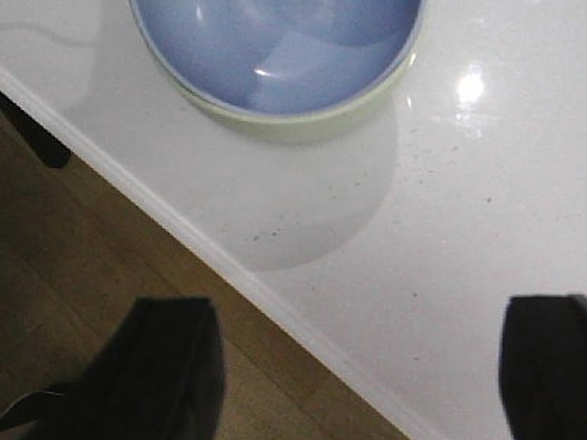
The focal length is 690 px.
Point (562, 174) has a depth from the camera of 342 millimetres.
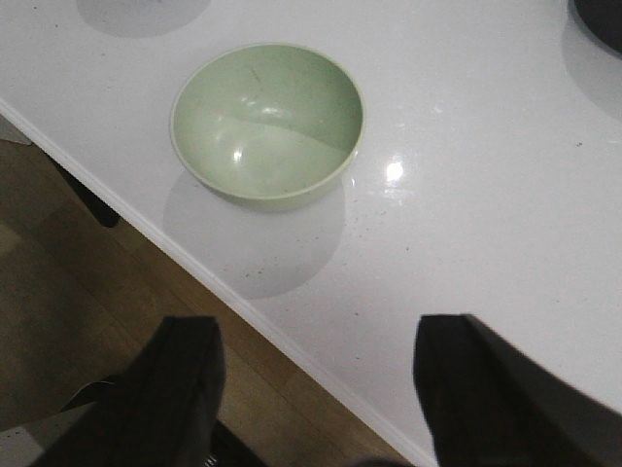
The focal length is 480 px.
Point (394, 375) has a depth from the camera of 309 millimetres.
